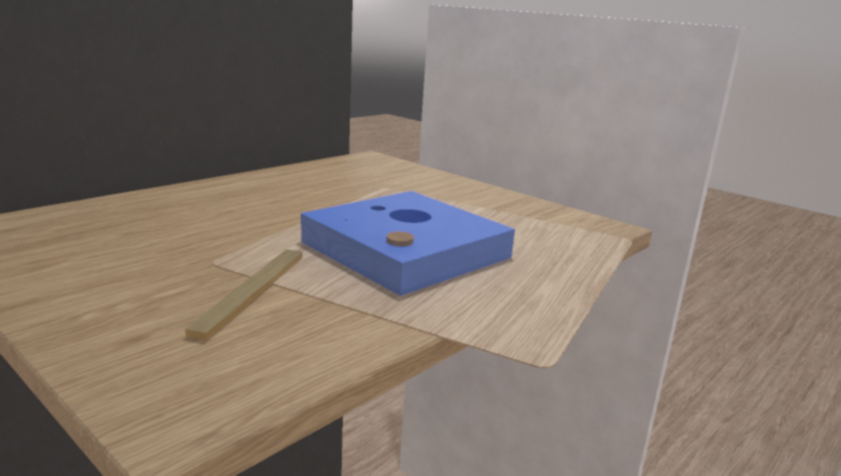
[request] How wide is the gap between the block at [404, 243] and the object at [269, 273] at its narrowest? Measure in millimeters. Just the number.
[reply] 27
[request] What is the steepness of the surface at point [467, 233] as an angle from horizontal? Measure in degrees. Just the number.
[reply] 0
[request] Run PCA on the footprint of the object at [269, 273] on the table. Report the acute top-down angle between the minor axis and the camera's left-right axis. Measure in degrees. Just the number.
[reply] 13
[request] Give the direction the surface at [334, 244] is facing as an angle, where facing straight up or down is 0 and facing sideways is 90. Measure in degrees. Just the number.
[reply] 90
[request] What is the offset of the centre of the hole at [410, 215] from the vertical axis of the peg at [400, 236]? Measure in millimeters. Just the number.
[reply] 94
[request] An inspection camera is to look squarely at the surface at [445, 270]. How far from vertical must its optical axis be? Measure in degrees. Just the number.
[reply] 90
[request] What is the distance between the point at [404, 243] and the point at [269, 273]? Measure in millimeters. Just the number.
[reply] 151
